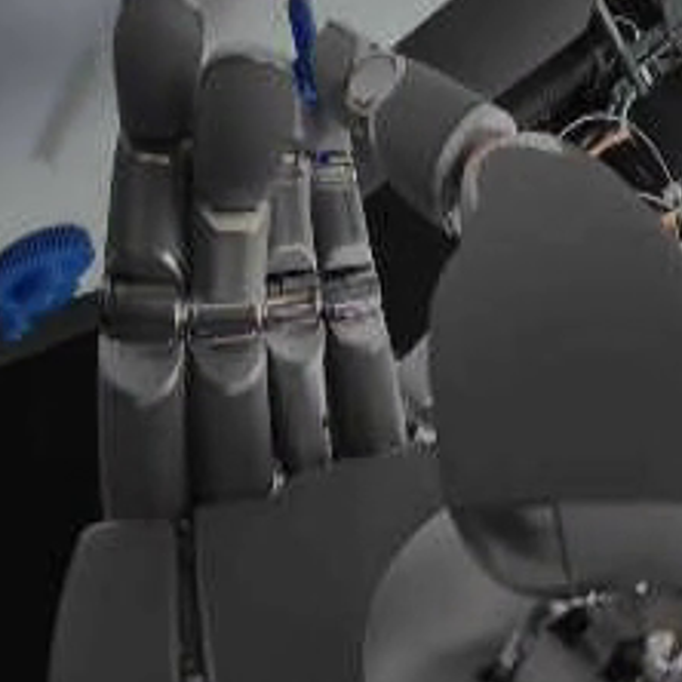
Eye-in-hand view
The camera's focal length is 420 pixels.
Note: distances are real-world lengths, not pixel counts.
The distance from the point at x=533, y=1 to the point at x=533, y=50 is 175mm.
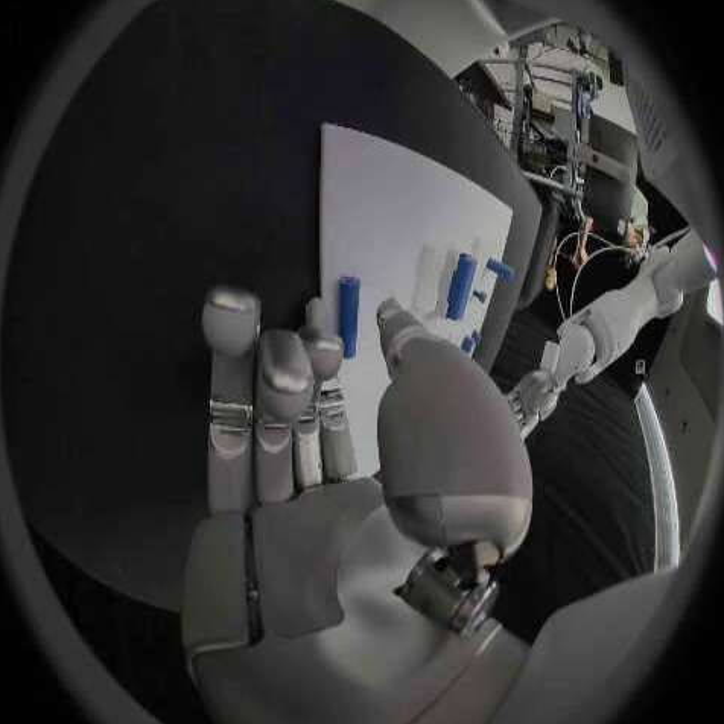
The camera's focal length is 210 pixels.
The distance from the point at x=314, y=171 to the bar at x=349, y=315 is 79mm.
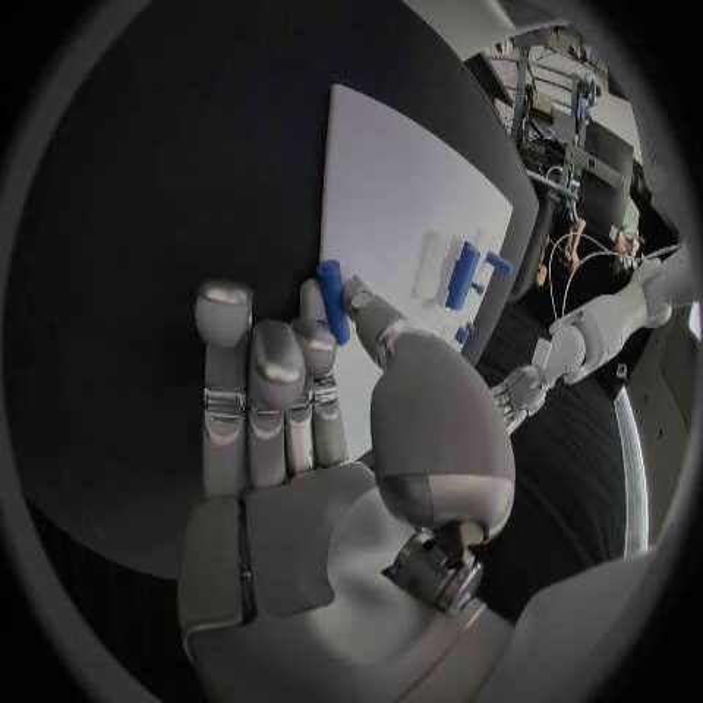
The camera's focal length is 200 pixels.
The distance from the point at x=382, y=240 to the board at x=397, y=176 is 39mm.
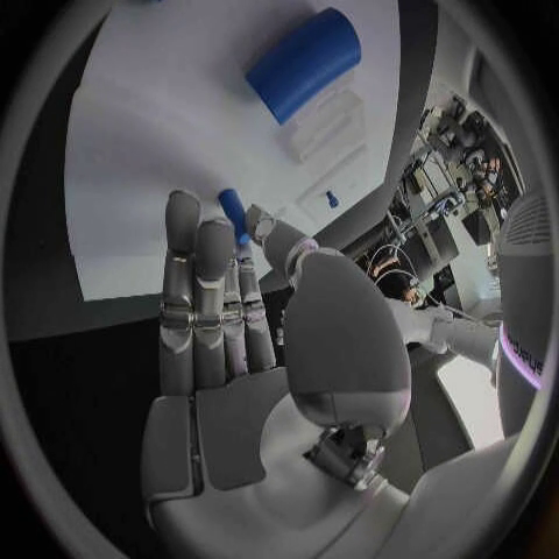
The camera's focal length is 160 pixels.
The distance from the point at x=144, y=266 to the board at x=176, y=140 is 137mm.
